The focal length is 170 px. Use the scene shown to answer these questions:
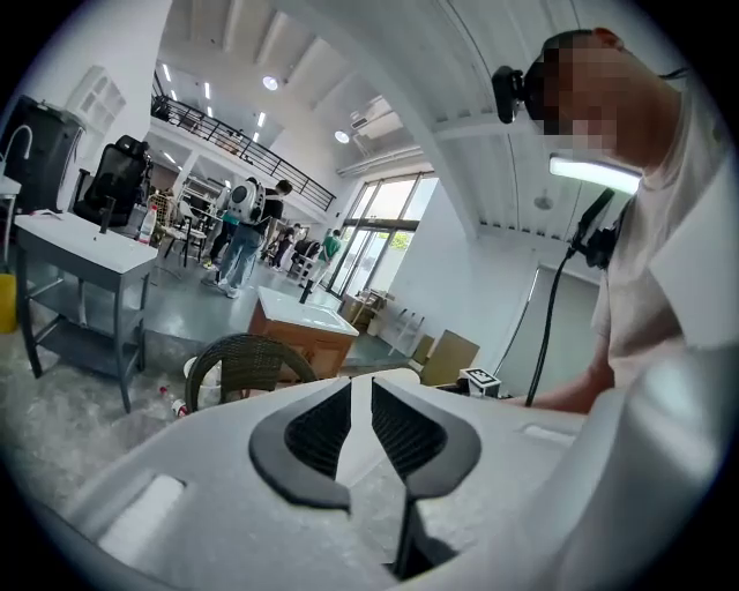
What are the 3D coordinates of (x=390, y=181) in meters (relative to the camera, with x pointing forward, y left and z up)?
(5.281, -0.823, 3.772)

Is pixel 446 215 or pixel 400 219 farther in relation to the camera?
pixel 400 219

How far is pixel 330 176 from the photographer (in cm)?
613.8

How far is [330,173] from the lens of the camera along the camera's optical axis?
19.978 ft

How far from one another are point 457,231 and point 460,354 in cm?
225.8

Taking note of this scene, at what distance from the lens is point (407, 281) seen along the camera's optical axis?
3.550 m

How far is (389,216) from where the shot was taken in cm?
486.6

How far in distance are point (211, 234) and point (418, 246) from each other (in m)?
4.684

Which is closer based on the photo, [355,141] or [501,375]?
[501,375]

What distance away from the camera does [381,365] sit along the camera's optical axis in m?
2.240

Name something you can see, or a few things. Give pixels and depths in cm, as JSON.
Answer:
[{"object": "chair", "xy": [241, 357], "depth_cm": 64.1}]

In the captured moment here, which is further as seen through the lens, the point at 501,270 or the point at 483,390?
the point at 501,270

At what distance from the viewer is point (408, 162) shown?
14.965ft

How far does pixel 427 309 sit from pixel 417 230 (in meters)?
1.832

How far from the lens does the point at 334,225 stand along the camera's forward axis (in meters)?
6.211

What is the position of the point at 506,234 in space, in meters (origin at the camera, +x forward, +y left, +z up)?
(2.407, -2.361, 0.988)

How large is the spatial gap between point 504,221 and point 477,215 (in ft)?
1.476

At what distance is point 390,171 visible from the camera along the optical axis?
507.5cm
